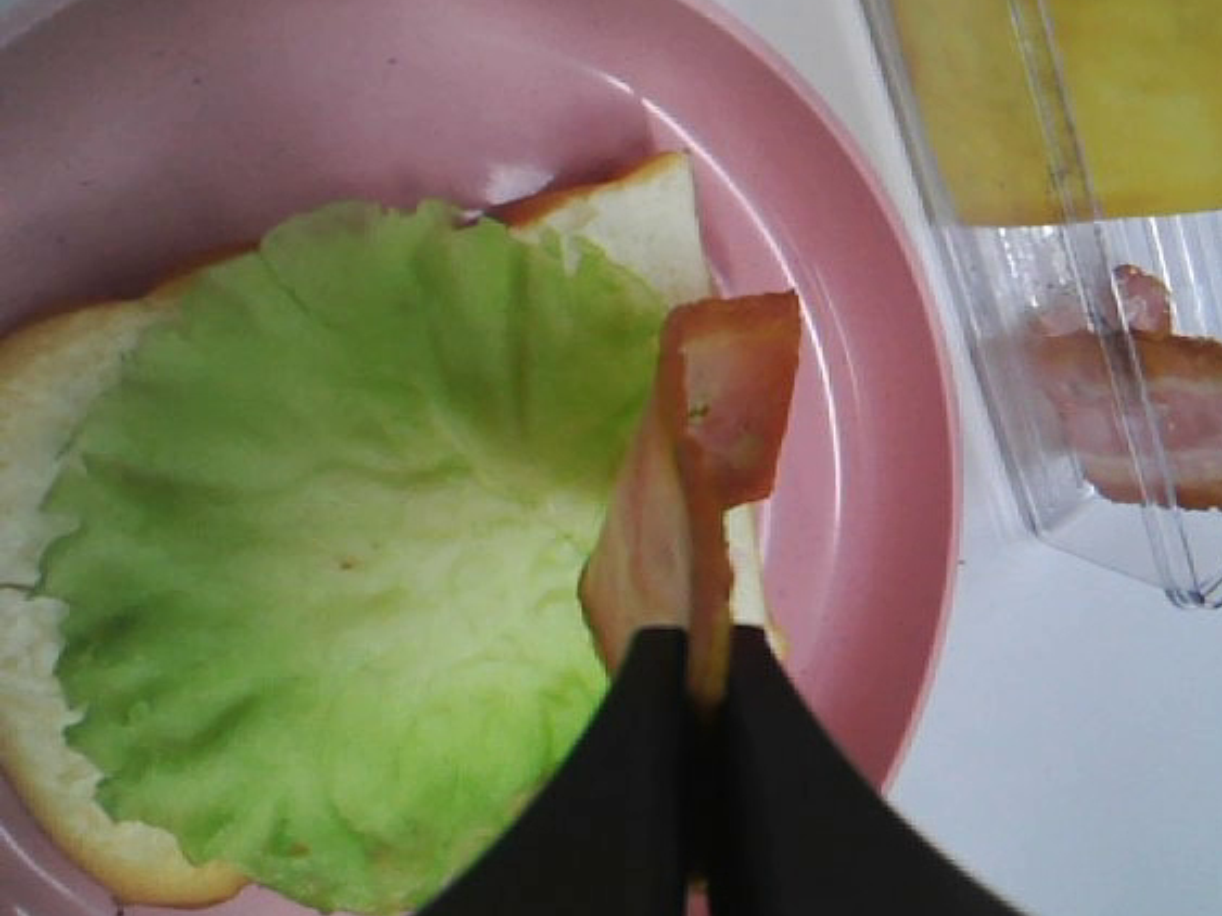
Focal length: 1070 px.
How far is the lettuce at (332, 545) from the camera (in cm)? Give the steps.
True size ≈ 11.0 cm
Opposite edges: (279, 888), (385, 212)
Size in the image = sqrt((385 - 279)^2 + (888 - 212)^2) = 684 px
Depth = focal length * true size / size in the image = 1070 * 11.0 / 684 = 17.2 cm
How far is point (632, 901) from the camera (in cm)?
6.8
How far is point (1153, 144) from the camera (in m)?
0.205
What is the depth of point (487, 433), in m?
0.182
